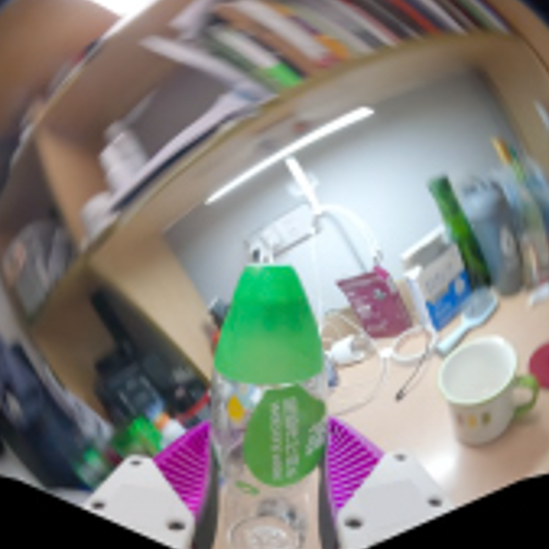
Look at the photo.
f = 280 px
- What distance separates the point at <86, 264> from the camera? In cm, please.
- 44.2 centimetres, roughly.
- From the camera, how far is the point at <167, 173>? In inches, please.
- That's 11.0 inches.
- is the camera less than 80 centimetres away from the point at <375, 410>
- yes
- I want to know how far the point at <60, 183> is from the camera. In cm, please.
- The depth is 40.9 centimetres.
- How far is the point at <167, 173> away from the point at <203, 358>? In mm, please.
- Best guess: 425 millimetres.
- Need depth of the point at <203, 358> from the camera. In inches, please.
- Around 23.0 inches.
